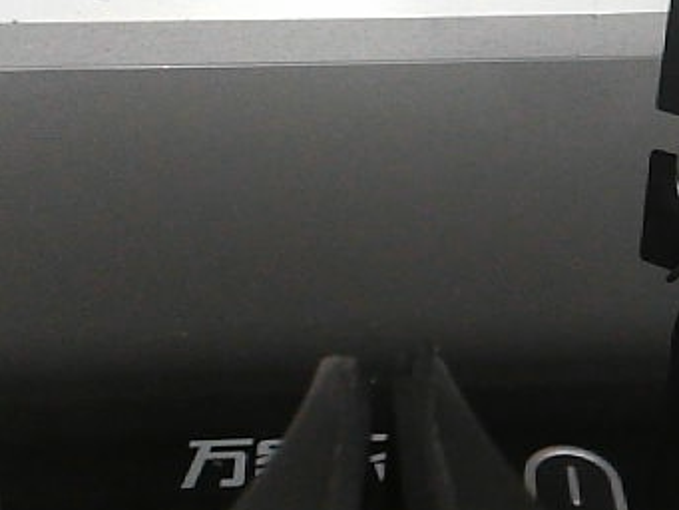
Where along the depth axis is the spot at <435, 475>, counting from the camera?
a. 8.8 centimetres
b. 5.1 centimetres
a.
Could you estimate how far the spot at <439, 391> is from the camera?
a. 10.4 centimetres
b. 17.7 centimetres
a.
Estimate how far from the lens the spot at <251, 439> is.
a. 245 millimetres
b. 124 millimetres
a.
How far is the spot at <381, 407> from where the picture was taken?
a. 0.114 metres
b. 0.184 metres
a.
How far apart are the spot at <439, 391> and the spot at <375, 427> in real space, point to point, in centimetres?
1.3 centimetres
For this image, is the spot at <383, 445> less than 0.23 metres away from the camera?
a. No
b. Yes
b.
